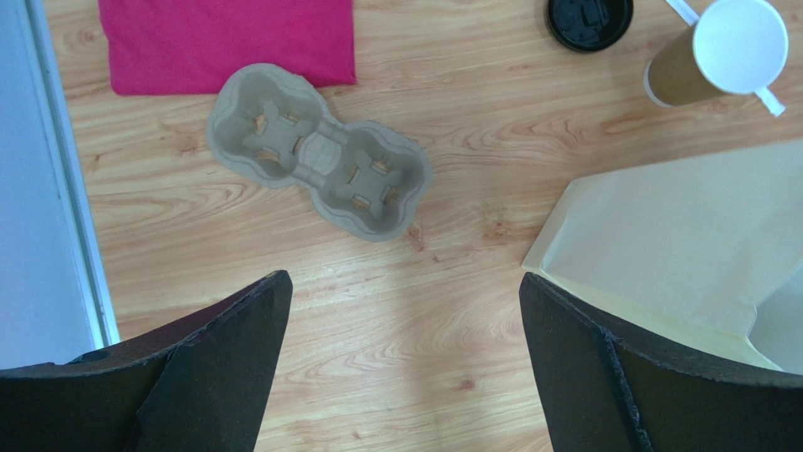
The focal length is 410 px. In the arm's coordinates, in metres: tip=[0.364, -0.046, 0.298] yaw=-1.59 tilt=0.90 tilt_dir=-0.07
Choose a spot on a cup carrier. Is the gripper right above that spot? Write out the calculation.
Cup carrier: at (320, 162)
Going straight down, the gripper lands at: (390, 254)
Gap right in the image ≈ -0.068 m
Gap up in the image ≈ 0.088 m
Image right, in the arm's axes = (cos(yaw), sin(yaw)) = (cos(-1.59), sin(-1.59)) = (-0.019, -1.000)
Image up, in the arm's axes = (-sin(yaw), cos(yaw)) = (1.000, -0.019)
Move = gap right × image right + gap up × image up = -0.068 × (-0.019, -1.000) + 0.088 × (1.000, -0.019) = (0.089, 0.066) m
New position = tip + move = (0.364, -0.046) + (0.089, 0.066) = (0.453, 0.020) m
Length of the move = √(0.089² + 0.066²) = 0.111 m
Lined up (within 0.02 m)? 0.111 ≥ 0.02, so no
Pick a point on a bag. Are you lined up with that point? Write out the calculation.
Bag: at (679, 235)
Going straight down, the gripper lands at: (390, 254)
Gap right in the image ≈ 0.175 m
Gap up in the image ≈ 0.020 m
Image right, in the arm's axes = (cos(yaw), sin(yaw)) = (cos(-1.59), sin(-1.59)) = (-0.019, -1.000)
Image up, in the arm's axes = (-sin(yaw), cos(yaw)) = (1.000, -0.019)
Move = gap right × image right + gap up × image up = 0.175 × (-0.019, -1.000) + 0.020 × (1.000, -0.019) = (0.017, -0.175) m
New position = tip + move = (0.364, -0.046) + (0.017, -0.175) = (0.381, -0.221) m
Length of the move = √(0.017² + (-0.175)²) = 0.176 m
Lined up (within 0.02 m)? 0.176 ≥ 0.02, so no
